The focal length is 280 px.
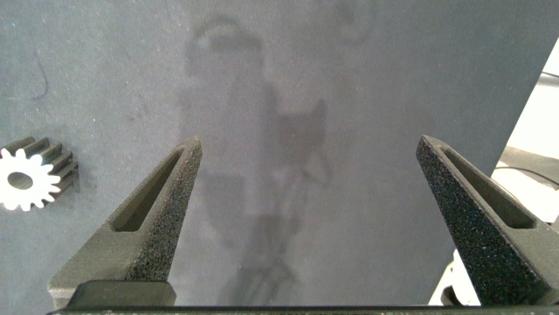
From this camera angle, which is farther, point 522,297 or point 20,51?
point 20,51

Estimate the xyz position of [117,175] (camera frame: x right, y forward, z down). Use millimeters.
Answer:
(-148, 251, 16)

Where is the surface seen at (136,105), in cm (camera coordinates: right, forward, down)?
(-12.1, 23.3, -4.3)

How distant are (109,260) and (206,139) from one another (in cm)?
19.5

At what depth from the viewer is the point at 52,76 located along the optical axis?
0.701ft

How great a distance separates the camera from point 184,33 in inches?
8.72

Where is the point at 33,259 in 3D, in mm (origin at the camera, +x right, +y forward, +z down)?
(-235, 265, 95)

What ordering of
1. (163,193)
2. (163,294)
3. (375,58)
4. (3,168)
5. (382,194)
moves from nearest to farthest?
(163,294), (163,193), (3,168), (375,58), (382,194)

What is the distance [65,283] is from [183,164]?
0.168ft

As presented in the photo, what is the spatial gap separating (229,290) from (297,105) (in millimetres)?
225

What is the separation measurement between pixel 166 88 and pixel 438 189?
0.693ft

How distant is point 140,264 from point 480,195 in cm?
10.4

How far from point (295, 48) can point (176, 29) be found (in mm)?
96

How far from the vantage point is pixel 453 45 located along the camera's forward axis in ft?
0.888

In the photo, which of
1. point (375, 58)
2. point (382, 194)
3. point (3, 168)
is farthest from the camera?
point (382, 194)

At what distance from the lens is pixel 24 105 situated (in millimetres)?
217

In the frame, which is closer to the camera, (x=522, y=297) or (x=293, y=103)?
(x=522, y=297)

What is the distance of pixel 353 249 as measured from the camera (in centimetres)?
34.2

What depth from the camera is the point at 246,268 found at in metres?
0.320

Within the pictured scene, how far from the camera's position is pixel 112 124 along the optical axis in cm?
23.5

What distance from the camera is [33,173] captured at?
0.208 m

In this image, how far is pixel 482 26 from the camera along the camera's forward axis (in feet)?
0.883

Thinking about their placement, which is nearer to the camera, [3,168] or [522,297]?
[522,297]
